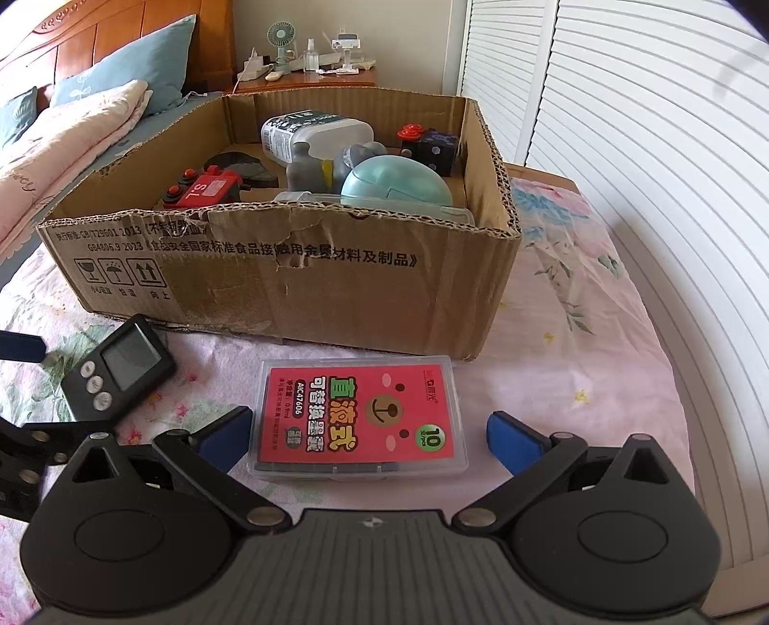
Question: Is it the white bottle at pixel (311, 57) or the floral sheet at pixel (572, 356) that's closer to the camera?
A) the floral sheet B) the white bottle
Answer: A

Question: Could you tell me how long the red label at pixel (388, 413) is in the real world?
A) 26.9 centimeters B) 11.6 centimeters C) 7.6 centimeters D) 17.7 centimeters
Answer: C

